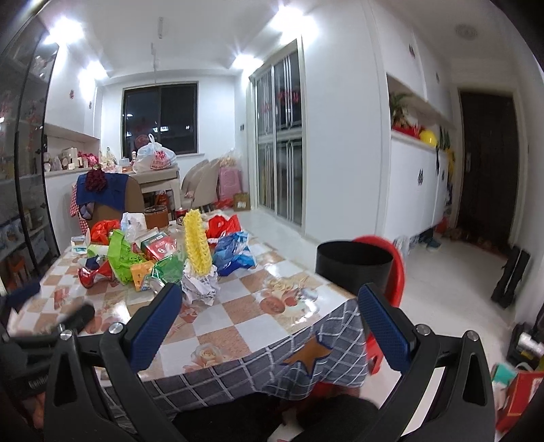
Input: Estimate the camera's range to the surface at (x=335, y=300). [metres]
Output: 0.34 m
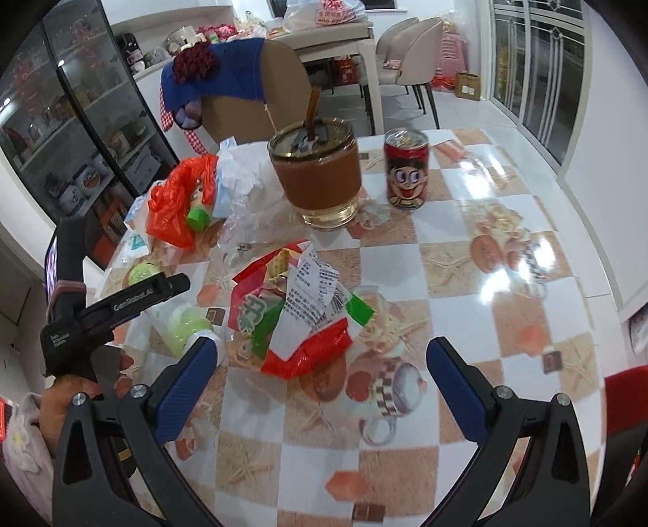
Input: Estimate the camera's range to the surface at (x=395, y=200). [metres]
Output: 0.28 m
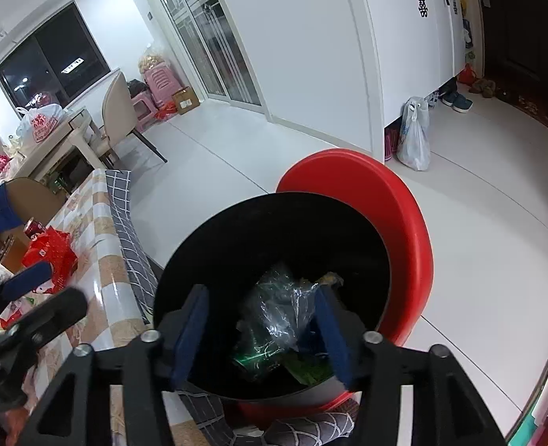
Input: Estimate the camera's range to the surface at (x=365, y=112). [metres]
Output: 0.91 m
